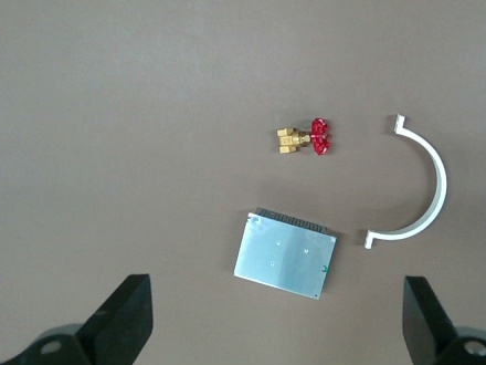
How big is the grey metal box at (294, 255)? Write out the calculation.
True span ≈ 13.2 cm
Edge pixels: (242, 240), (329, 266)
Span in pixels = √((329 - 242)² + (266 - 240)²) = 91 px
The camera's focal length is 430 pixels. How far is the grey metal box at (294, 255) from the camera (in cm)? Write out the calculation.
Depth = focal length × true span / span in pixels = 430 × 13.2 / 91 = 62.4 cm
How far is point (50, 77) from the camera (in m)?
0.653
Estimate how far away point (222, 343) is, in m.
0.676
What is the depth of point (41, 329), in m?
0.695
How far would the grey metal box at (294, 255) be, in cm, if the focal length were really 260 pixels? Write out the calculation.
Depth = focal length × true span / span in pixels = 260 × 13.2 / 91 = 37.7 cm
